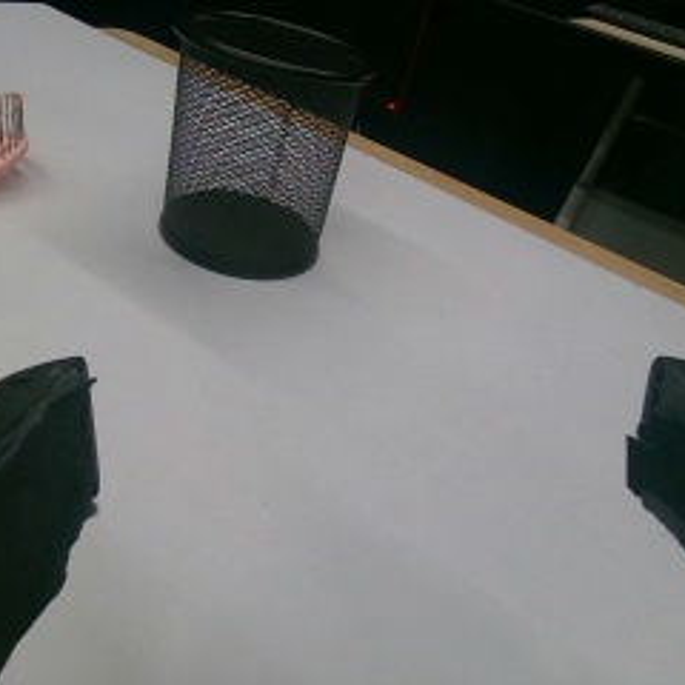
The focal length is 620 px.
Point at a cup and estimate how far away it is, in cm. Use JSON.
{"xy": [261, 146], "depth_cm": 25.8}
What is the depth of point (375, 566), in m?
0.18
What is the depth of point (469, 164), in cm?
178.4
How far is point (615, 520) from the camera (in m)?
0.22
